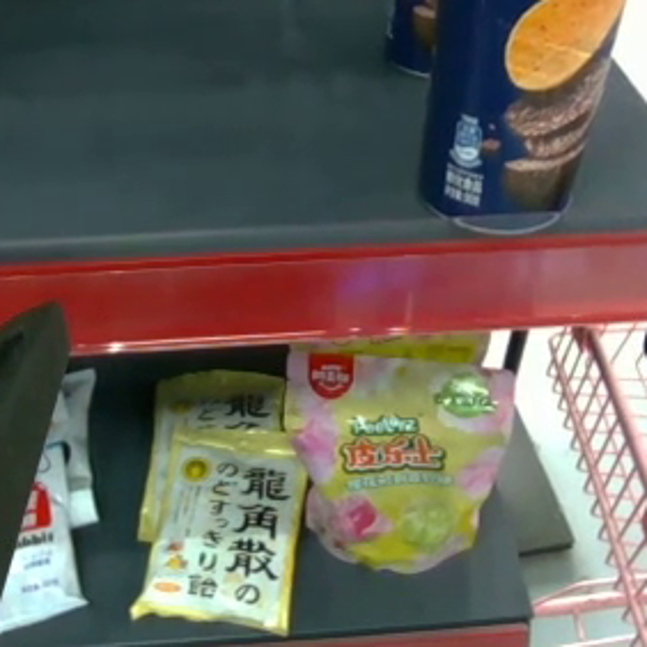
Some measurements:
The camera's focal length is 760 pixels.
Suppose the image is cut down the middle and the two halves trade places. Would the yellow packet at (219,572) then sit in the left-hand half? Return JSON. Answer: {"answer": "no"}
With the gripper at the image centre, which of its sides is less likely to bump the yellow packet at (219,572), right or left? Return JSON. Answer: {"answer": "right"}
